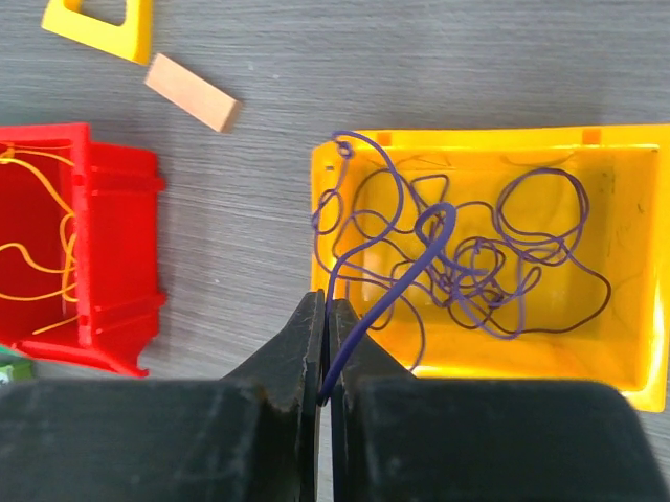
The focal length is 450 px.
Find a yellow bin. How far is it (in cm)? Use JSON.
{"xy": [627, 159], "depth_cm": 20.1}
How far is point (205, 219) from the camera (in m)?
0.34
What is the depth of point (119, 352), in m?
0.31
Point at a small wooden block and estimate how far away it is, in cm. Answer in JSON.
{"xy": [177, 84], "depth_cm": 32.4}
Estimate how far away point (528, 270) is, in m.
0.27
